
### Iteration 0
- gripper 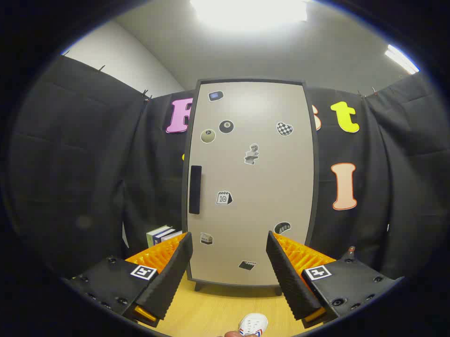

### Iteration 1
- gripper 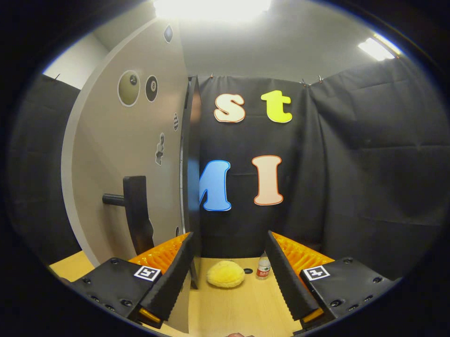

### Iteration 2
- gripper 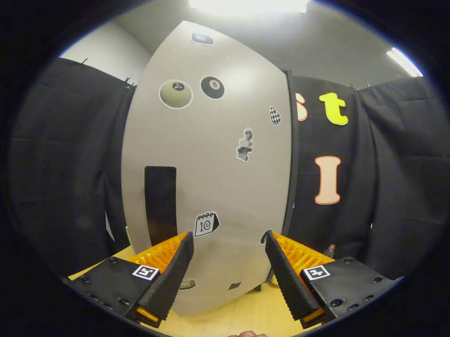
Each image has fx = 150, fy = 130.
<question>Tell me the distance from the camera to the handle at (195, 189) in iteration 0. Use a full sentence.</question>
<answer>Seen from the camera, the handle at (195, 189) in iteration 0 lies at a depth of 0.41 metres.</answer>
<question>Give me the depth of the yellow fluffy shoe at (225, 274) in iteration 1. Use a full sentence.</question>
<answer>The image puts the yellow fluffy shoe at (225, 274) in iteration 1 at a depth of 0.47 metres.</answer>
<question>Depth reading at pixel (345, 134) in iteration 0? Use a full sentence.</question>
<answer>The z-distance from the camera to pixel (345, 134) in iteration 0 is 0.77 metres.</answer>
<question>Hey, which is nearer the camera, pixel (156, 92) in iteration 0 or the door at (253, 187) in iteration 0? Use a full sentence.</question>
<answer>Pixel (156, 92) in iteration 0 and the door at (253, 187) in iteration 0 differ in depth, and the closer of them is the door at (253, 187) in iteration 0.</answer>
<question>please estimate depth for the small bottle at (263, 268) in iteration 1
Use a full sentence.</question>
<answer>The distance from the camera to the small bottle at (263, 268) in iteration 1 is 0.50 metres.</answer>
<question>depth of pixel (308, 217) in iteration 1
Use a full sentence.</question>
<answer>Looking through the camera, pixel (308, 217) in iteration 1 is about 0.75 metres away.</answer>
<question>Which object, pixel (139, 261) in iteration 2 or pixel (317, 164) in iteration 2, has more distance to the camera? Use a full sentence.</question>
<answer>Checking pixel (139, 261) in iteration 2 against pixel (317, 164) in iteration 2, the farther from the camera turns out to be pixel (317, 164) in iteration 2.</answer>
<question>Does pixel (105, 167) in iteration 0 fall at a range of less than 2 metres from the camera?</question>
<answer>yep</answer>
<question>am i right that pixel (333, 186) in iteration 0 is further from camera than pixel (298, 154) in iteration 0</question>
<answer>yep</answer>
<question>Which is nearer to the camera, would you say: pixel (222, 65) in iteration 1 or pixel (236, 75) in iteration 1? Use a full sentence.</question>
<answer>Measured from the camera, the closer of pixel (222, 65) in iteration 1 and pixel (236, 75) in iteration 1 is pixel (236, 75) in iteration 1.</answer>
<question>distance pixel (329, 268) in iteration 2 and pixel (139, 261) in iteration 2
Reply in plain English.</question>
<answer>Straight-line distance, pixel (329, 268) in iteration 2 to pixel (139, 261) in iteration 2: 0.13 metres.</answer>
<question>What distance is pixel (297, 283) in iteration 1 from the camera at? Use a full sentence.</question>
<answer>The range from the camera to pixel (297, 283) in iteration 1 is 0.05 metres.</answer>
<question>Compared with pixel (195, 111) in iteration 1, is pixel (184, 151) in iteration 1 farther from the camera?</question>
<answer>nope</answer>
